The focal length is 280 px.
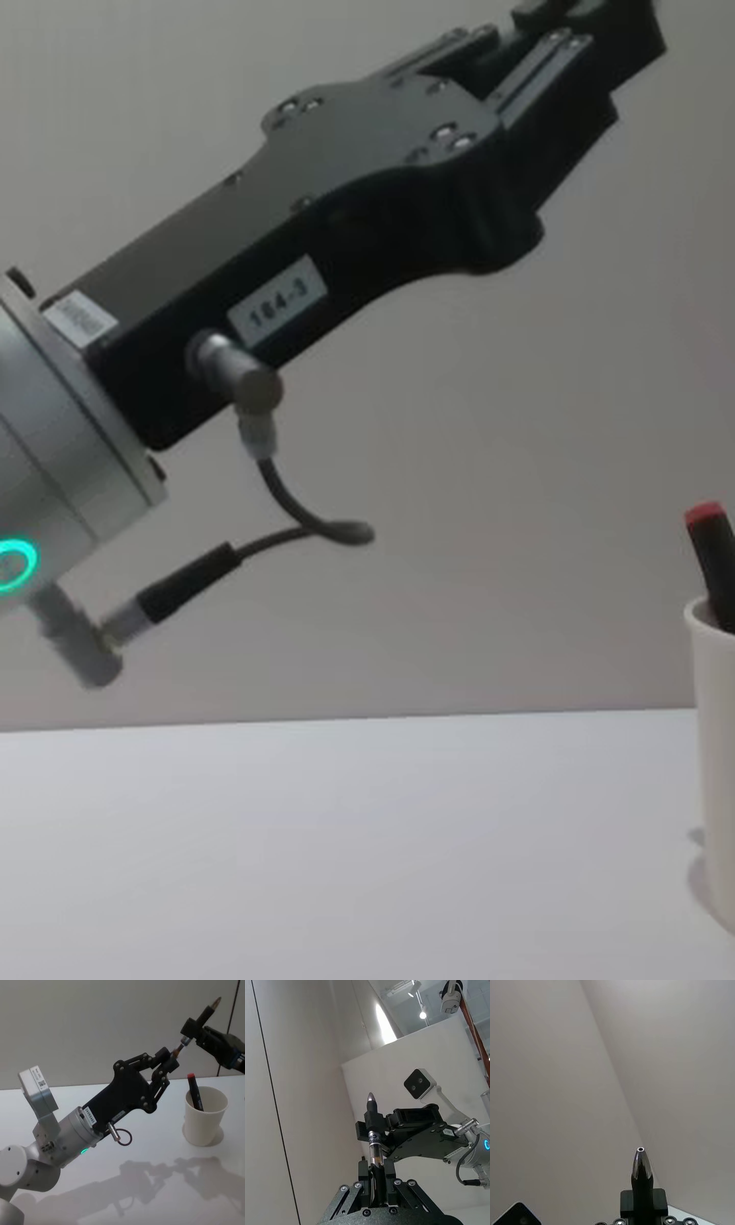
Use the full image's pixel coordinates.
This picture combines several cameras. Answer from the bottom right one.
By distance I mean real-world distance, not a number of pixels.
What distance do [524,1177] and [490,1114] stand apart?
19.9 cm

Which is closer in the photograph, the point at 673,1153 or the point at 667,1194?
the point at 673,1153

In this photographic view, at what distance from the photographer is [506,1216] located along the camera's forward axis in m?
0.31

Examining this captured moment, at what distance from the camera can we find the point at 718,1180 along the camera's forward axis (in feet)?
2.07

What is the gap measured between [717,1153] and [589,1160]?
0.42 meters

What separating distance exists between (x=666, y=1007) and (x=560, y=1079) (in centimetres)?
40.7

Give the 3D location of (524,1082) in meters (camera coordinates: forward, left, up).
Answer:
(0.819, 0.248, 0.056)

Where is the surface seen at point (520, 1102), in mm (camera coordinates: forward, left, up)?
(812, 260, -1)

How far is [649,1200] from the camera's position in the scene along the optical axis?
0.14m

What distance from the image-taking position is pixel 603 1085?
911 millimetres

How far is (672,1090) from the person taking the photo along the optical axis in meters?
0.67

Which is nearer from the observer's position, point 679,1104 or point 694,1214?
point 679,1104

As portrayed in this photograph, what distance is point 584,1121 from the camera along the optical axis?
878 millimetres

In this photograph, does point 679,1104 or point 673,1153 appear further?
point 673,1153

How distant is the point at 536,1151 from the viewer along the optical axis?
82.0cm

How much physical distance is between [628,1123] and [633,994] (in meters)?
0.42

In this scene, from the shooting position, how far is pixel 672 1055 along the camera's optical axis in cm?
62.5
